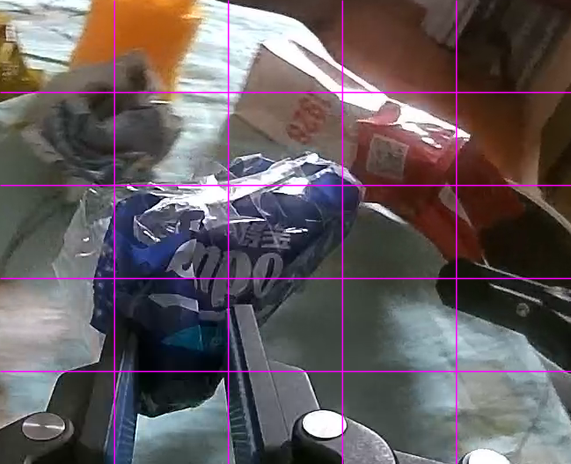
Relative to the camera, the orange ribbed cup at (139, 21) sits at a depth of 21.6 cm.
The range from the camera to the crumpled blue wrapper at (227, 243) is 12.4 cm.
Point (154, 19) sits 21.8 cm from the camera.
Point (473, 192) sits 22.1 cm from the camera.
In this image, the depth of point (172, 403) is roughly 11.8 cm.
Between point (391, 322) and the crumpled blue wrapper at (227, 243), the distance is 13.4 cm.
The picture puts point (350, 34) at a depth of 191.2 cm.
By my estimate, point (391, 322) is 23.7 cm from the camera.
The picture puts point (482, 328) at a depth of 25.7 cm.
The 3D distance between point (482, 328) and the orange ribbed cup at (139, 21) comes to 21.7 cm.
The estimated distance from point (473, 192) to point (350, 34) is 184.0 cm.
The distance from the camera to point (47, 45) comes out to 27.8 cm.
